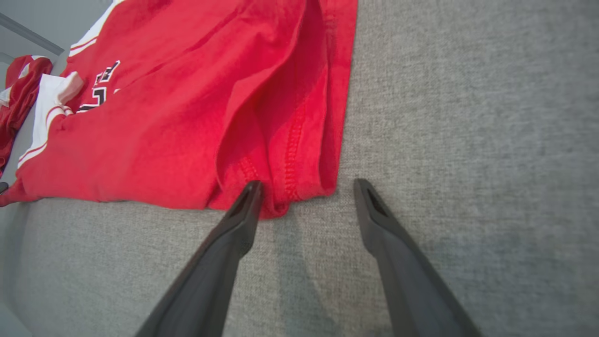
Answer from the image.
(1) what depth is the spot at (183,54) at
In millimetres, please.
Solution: Depth: 165 millimetres.
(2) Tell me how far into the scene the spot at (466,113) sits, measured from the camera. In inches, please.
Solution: Approximately 3.4 inches.
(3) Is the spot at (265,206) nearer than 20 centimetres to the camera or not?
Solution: Yes
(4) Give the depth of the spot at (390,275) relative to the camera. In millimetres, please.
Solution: The spot at (390,275) sits about 68 millimetres away.
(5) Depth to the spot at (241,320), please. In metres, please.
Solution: 0.106 metres, roughly.
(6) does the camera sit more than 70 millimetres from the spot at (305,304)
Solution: Yes
